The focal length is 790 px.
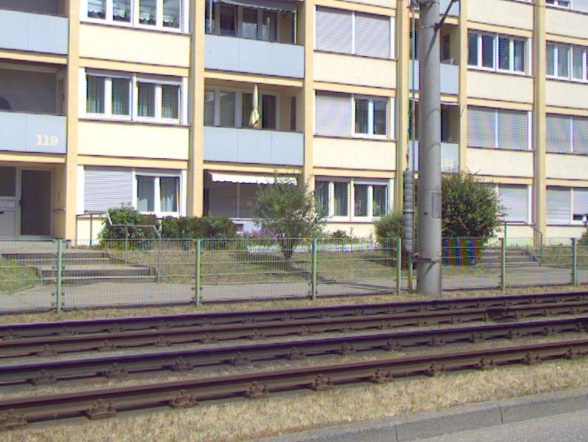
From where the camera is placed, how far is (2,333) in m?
10.2

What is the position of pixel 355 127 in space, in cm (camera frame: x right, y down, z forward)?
(200, -298, 2622)

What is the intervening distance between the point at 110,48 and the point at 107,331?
13.9m

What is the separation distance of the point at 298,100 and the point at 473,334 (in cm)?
1499

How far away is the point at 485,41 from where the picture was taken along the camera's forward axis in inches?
1261

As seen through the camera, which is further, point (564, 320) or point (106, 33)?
point (106, 33)

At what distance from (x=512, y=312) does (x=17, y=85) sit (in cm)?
1477

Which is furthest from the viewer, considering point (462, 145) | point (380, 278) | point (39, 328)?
point (462, 145)

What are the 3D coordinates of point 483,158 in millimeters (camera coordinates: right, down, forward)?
(6700, -2151, 28802)

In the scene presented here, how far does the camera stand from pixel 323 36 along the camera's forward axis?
84.0 ft

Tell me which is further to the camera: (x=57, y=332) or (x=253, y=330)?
(x=253, y=330)

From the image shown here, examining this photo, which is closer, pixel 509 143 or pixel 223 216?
pixel 223 216

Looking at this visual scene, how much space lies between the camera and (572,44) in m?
31.7

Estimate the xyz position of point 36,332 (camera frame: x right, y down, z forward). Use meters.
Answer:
(-3.05, 1.27, 9.12)

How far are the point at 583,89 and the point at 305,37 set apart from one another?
1270 cm

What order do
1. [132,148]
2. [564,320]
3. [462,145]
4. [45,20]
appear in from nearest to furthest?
[564,320], [45,20], [132,148], [462,145]

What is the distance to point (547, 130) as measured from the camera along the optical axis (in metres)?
30.5

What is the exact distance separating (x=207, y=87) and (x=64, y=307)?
1364 cm

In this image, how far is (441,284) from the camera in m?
17.1

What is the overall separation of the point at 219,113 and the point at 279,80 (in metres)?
2.32

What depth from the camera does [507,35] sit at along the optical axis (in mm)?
29620

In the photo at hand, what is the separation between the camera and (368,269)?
771 inches

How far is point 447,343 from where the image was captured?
10.1 metres
